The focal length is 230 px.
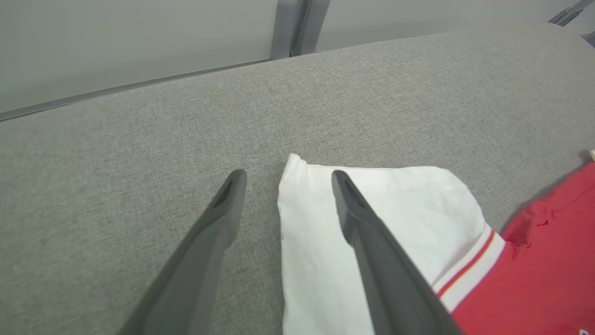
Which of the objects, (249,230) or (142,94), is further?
(142,94)

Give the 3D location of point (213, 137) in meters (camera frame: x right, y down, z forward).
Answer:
(-0.060, -0.017, 0.166)

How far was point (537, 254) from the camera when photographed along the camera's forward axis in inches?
5.98

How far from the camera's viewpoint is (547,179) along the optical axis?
0.621 feet

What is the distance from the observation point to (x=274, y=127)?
17.5cm

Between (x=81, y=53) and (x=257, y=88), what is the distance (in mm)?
399

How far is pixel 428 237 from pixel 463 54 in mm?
222

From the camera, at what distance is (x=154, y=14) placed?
1.172 feet

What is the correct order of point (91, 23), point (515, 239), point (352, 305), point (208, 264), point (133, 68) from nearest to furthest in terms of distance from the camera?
point (208, 264)
point (352, 305)
point (515, 239)
point (91, 23)
point (133, 68)

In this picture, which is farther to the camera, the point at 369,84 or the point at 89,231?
the point at 369,84

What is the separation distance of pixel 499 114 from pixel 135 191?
312mm

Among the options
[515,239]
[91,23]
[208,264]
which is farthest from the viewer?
[91,23]

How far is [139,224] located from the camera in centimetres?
13.6

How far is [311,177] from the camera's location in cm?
15.9

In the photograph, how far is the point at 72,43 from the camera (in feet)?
1.147

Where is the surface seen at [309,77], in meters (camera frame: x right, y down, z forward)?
(0.012, -0.075, 0.203)

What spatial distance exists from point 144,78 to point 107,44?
0.316 feet

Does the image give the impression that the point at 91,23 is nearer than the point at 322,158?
No

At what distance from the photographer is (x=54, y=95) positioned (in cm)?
41.8

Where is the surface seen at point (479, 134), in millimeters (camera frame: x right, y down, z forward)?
(162, -23, 196)

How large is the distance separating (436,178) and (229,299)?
6.19 inches

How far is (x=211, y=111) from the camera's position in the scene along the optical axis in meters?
0.176

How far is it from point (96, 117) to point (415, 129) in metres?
0.249
